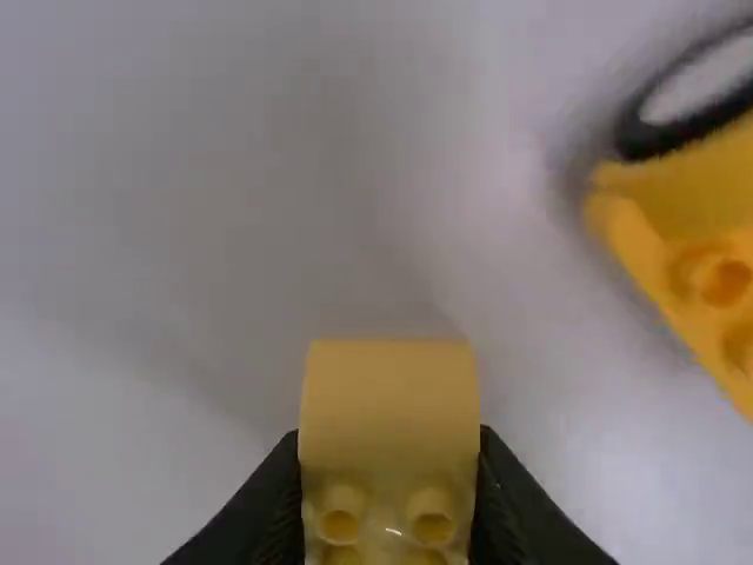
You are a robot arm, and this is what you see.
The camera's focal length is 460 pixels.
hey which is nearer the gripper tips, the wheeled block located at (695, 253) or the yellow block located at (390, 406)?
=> the yellow block
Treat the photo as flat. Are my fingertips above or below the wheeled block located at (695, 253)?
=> below
